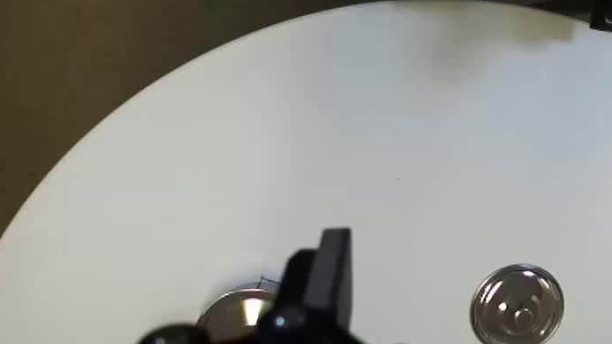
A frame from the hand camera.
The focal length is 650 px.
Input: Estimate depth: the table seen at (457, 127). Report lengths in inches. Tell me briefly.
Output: The range from the camera to the table seen at (457, 127) is 23.0 in.
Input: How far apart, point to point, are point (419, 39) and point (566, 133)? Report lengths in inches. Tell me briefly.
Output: As the crow flies, point (419, 39) to point (566, 133) is 6.5 in.
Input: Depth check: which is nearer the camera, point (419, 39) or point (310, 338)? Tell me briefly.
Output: Checking point (419, 39) against point (310, 338), the one with less depth is point (310, 338).
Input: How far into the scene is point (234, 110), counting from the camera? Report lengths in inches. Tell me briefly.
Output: From the lens, point (234, 110) is about 23.1 in away.
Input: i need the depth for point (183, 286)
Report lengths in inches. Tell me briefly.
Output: From the viewpoint of this photo, point (183, 286) is 24.4 in away.
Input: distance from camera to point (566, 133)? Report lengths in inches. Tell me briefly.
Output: Measured from the camera, point (566, 133) is 23.0 in away.
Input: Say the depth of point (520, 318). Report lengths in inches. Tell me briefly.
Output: Point (520, 318) sits 24.2 in from the camera.
